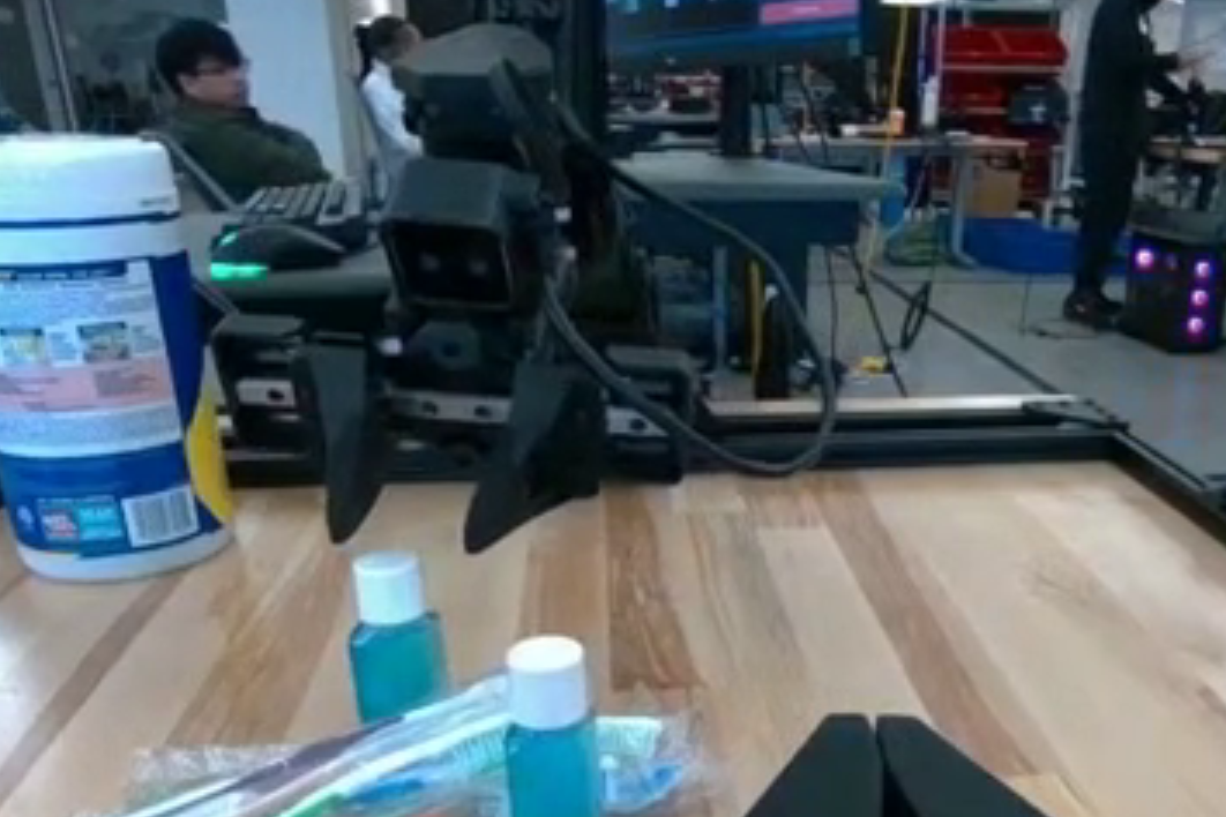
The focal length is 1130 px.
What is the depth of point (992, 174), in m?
5.33
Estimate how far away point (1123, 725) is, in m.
0.48
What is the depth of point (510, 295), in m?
0.43
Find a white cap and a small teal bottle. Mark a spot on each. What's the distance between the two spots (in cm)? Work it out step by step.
White cap: pixel (545, 666), depth ≈ 32.5 cm
Small teal bottle: pixel (552, 770), depth ≈ 33.4 cm
Difference across the image ≈ 3.2 cm
Depth difference = 33.4 − 32.5 = 0.9 cm
Straight-line distance = √(difference across the image² + depth difference²) = √(3.2² + 0.9²) = 3.3 cm
